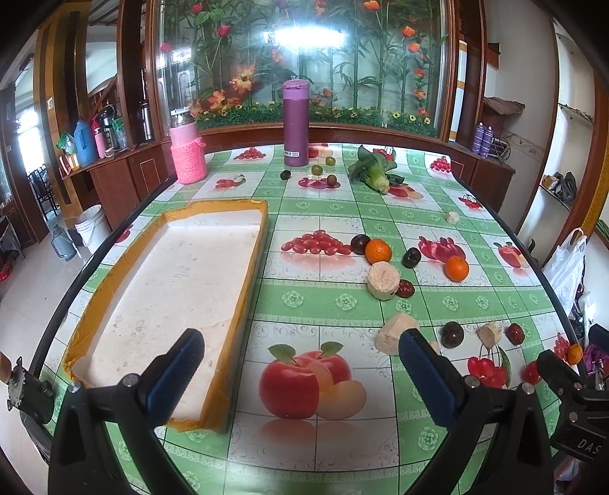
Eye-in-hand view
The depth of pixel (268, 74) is 97.2 centimetres.
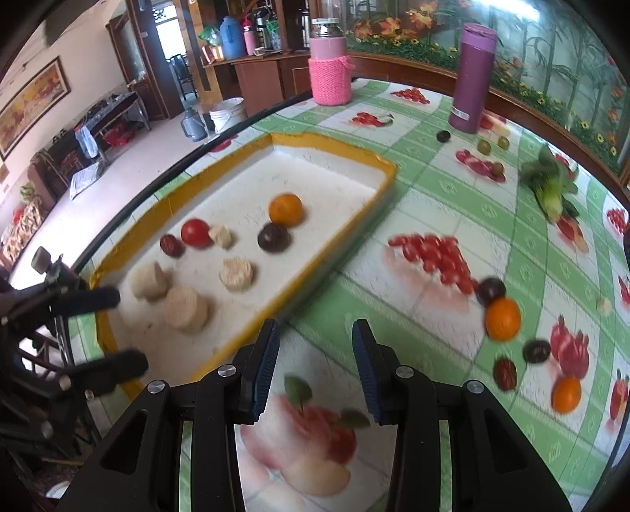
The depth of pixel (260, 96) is 131.2 centimetres.
